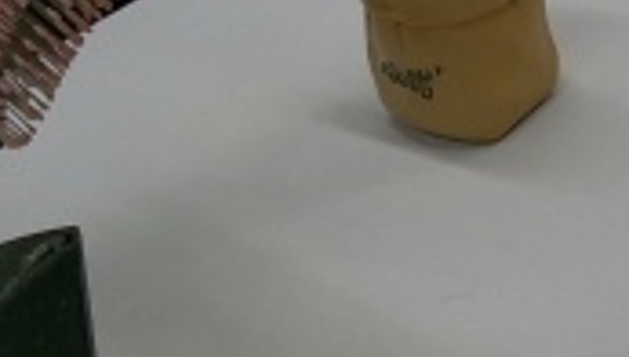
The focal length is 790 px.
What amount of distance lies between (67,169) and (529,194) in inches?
10.21

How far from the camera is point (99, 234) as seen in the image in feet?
1.24

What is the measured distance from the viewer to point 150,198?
1.278 ft

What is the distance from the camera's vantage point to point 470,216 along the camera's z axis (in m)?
0.30

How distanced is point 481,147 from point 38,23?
0.19m

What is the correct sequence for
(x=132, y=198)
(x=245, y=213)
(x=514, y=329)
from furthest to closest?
(x=132, y=198) > (x=245, y=213) > (x=514, y=329)

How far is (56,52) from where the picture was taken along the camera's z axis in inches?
9.16

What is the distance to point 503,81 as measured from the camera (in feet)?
1.05

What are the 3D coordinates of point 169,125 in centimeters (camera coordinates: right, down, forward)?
(-7.8, -2.9, 44.6)

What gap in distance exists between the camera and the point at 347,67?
1.430ft

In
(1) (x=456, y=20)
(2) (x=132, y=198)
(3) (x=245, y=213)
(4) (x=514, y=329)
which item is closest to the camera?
(4) (x=514, y=329)

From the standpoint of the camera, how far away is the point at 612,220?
27.4 cm

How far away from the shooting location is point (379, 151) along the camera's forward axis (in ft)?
1.18

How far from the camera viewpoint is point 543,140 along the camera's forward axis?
326 mm

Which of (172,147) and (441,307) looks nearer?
(441,307)

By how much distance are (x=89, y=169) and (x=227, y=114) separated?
0.08 metres

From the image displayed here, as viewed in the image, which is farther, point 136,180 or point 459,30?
point 136,180

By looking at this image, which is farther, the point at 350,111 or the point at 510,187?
the point at 350,111

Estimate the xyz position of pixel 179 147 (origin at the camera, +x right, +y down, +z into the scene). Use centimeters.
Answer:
(-6.9, -1.6, 42.3)

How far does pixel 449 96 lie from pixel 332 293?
0.10 m

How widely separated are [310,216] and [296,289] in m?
0.04

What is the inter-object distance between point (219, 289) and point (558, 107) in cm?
16.5

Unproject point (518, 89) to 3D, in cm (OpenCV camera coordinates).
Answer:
(8.5, -3.7, 32.5)
